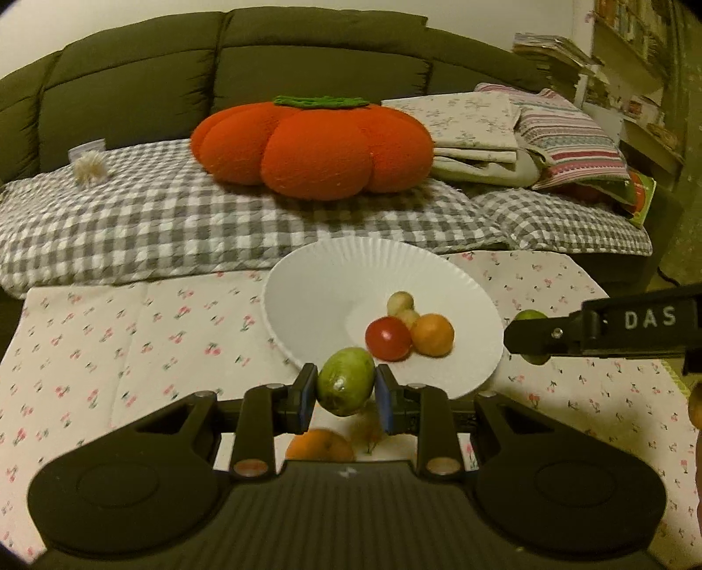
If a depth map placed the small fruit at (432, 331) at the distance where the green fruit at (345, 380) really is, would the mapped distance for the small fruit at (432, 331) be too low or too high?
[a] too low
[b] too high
[a] too low
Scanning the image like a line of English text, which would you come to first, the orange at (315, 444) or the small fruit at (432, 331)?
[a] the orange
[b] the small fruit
[a] the orange
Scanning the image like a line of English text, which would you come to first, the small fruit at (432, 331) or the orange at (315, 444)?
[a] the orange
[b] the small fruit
[a] the orange
